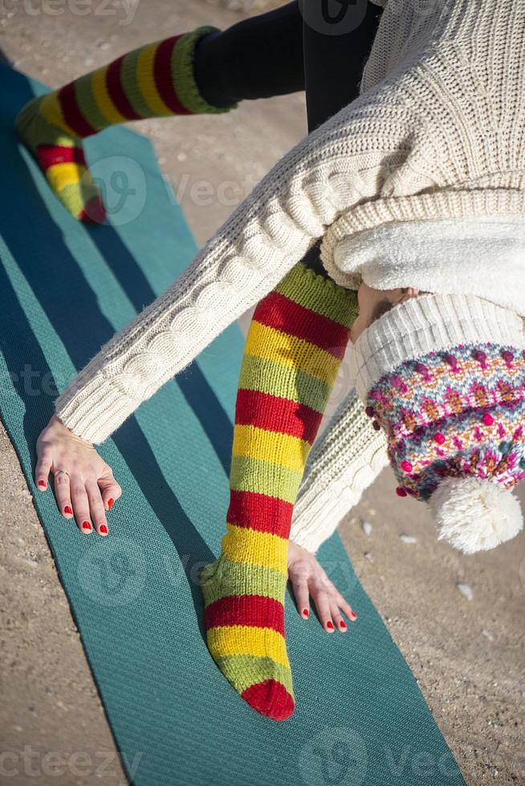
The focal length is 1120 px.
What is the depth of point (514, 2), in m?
1.118
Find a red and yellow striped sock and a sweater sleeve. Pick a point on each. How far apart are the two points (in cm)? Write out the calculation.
Red and yellow striped sock: at (272, 479), depth ≈ 127.3 cm
Sweater sleeve: at (236, 267), depth ≈ 120.5 cm
Gap in the image plane ≈ 23.7 cm
Depth gap = 127.3 − 120.5 = 6.8 cm
Total distance = √(gap in the image plane² + depth gap²) = √(23.7² + 6.8²) = 24.7 cm
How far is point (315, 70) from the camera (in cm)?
128.5
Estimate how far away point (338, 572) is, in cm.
153.1
